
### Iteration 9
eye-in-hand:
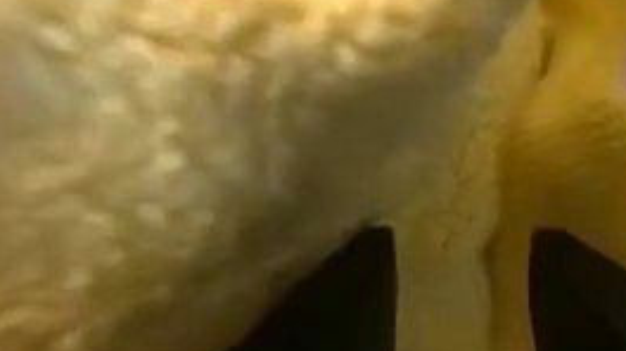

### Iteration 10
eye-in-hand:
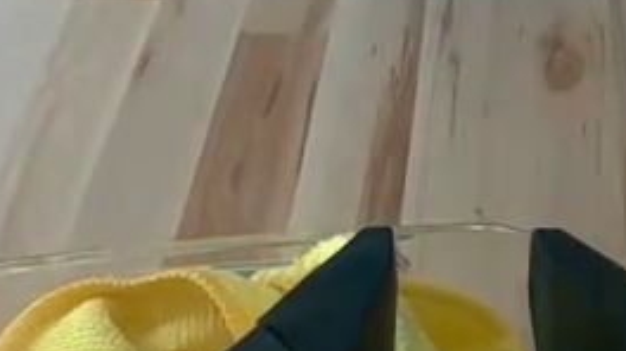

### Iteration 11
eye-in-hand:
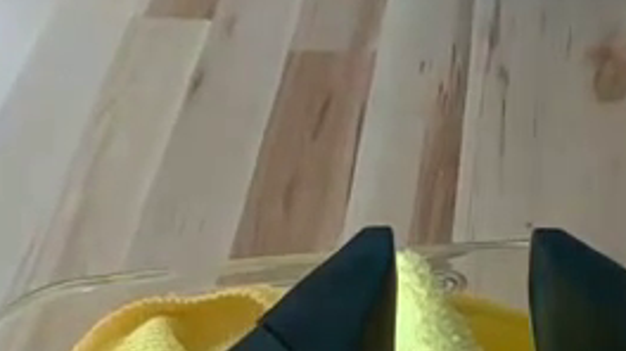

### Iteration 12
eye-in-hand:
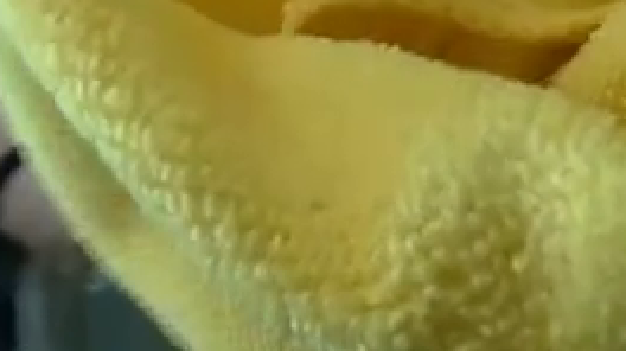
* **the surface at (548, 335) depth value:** 2.6 inches
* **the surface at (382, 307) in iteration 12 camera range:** 2.7 inches
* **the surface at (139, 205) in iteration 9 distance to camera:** 3.0 inches
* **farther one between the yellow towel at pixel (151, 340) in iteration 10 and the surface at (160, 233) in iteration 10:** The surface at (160, 233) in iteration 10
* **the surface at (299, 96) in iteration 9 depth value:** 3.1 inches
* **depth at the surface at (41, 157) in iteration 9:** 2.9 inches
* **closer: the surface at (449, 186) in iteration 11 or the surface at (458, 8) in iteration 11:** The surface at (449, 186) in iteration 11
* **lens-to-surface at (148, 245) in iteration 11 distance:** 12.9 inches
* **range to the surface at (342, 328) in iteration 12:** 2.7 inches
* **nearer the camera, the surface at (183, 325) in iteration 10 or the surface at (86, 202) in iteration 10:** The surface at (183, 325) in iteration 10
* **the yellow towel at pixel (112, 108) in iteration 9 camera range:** 2.9 inches
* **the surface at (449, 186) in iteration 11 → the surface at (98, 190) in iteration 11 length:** 6.0 inches
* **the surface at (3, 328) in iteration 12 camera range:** 10.2 inches
